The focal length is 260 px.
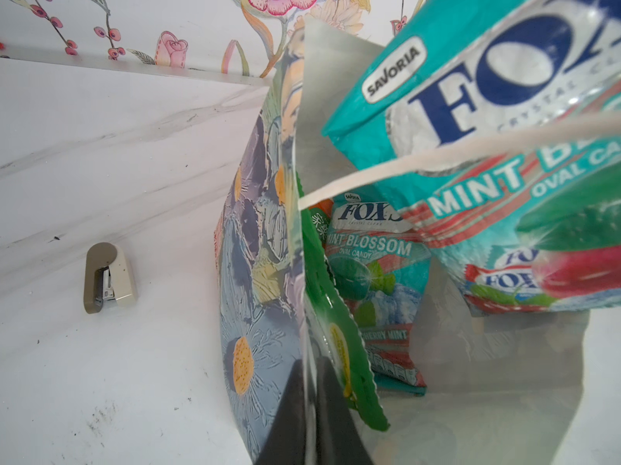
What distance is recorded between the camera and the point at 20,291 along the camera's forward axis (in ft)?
0.875

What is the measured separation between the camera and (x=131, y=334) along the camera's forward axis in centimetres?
28.0

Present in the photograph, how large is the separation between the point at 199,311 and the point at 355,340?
23.6 centimetres

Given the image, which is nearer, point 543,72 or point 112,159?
point 543,72

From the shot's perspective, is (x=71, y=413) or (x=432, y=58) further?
(x=71, y=413)

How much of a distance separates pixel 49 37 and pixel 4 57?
0.065 metres

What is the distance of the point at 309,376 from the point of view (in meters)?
0.082

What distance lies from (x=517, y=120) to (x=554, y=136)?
0.033 feet

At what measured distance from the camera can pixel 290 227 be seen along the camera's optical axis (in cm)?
9.4

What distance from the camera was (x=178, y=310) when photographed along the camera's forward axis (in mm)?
300

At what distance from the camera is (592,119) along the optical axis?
0.224ft

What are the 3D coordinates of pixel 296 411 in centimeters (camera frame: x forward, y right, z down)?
(7.0, -0.4, 4.4)

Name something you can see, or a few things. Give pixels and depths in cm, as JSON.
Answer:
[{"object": "teal Mint Blossom pouch", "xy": [528, 161], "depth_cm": 8.3}, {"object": "beige stapler", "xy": [108, 277], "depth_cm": 27.4}]

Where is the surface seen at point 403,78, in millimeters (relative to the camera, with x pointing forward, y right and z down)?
(87, 32, -49)

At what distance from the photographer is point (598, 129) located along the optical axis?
69 mm

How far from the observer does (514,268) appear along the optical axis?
0.107 metres

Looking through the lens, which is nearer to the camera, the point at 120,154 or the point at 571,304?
the point at 571,304

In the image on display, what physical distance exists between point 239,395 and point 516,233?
17.9 centimetres
